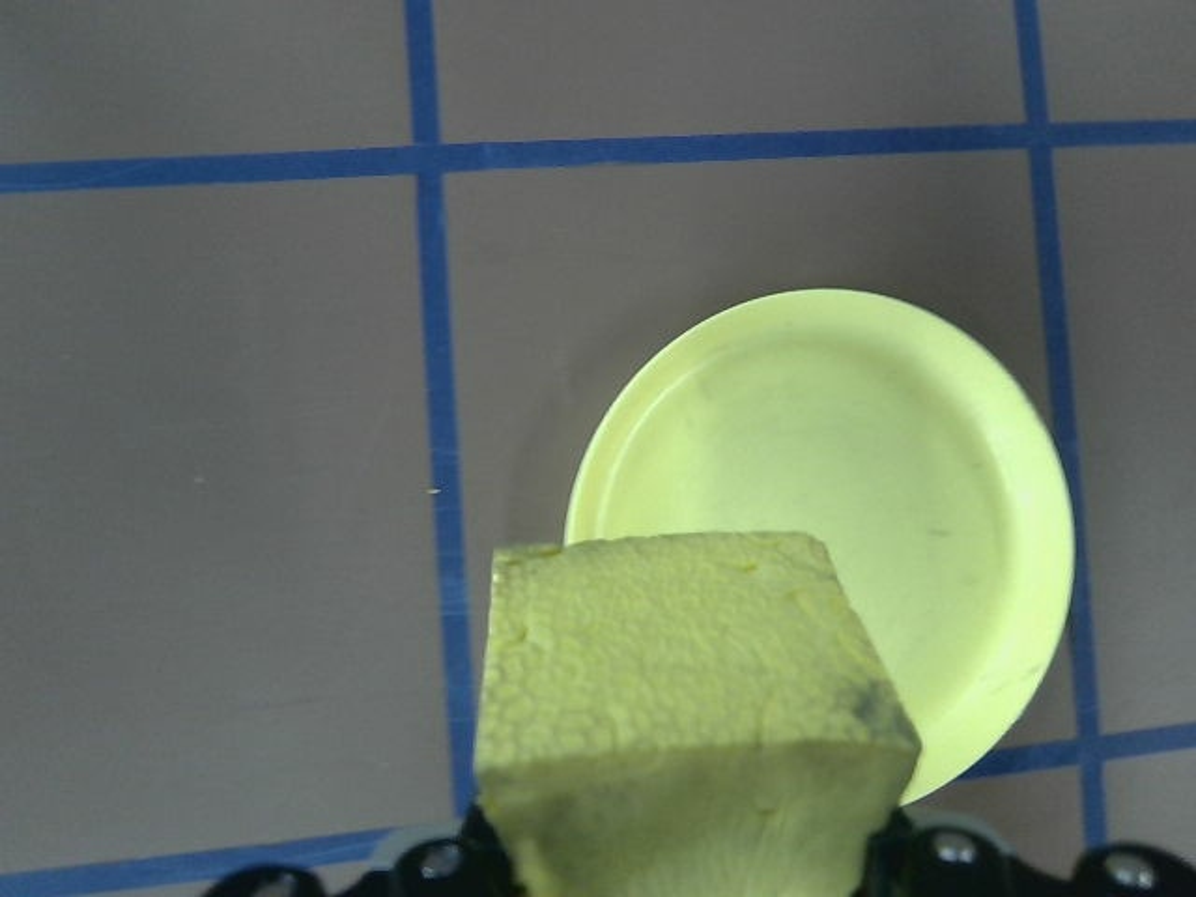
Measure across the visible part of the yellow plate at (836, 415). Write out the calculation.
Physical size ≈ 17.9 cm
Opposite edges: (657, 354), (1050, 656)
Size in the image = √((1050 - 657)² + (656 - 354)²) = 496 px
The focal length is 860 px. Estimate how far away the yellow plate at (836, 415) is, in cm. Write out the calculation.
Depth = focal length × physical size / size in the image = 860 × 17.9 / 496 = 31.0 cm
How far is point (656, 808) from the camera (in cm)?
11.3
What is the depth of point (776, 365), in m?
0.315
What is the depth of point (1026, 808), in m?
0.328
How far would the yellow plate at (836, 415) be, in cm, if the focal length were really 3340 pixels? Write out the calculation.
Depth = focal length × physical size / size in the image = 3340 × 17.9 / 496 = 120.5 cm
